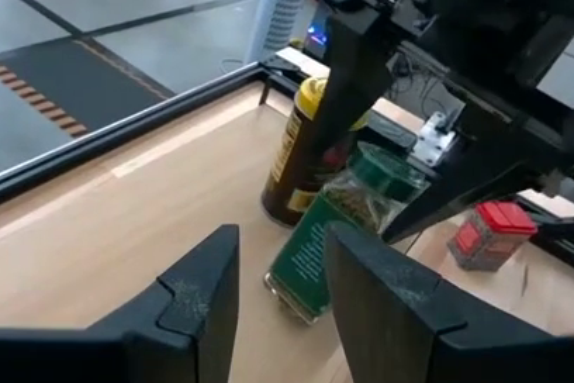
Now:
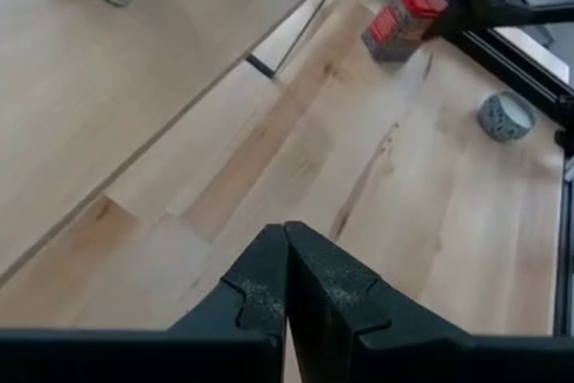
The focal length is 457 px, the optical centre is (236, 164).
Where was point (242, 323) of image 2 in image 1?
on the gripper
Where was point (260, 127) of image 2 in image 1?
hidden
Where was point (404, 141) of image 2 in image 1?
hidden
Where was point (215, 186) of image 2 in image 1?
out of view
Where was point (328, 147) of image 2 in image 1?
hidden
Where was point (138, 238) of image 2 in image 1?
out of view
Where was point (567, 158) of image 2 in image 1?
out of view
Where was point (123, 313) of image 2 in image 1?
out of view
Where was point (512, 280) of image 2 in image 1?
out of view
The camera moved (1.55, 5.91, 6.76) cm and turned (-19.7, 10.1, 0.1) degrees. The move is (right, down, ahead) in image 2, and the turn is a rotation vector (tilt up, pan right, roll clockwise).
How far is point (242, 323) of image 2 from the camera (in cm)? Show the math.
Match in image 1: it moves with the camera, so can't triangulate
Estimated depth ~ 6.0 cm
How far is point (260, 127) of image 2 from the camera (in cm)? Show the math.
Match in image 1: hidden, so can't triangulate
Estimated depth ~ 42.9 cm
